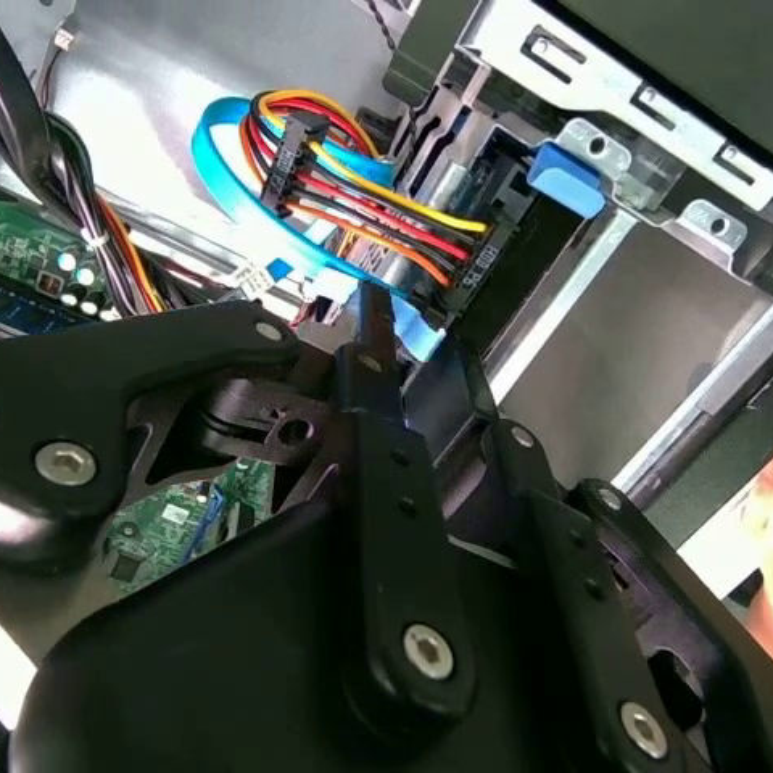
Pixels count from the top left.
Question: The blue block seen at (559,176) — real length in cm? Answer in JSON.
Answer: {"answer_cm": 1.8}

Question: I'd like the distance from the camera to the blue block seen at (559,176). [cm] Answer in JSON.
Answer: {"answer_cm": 13.4}

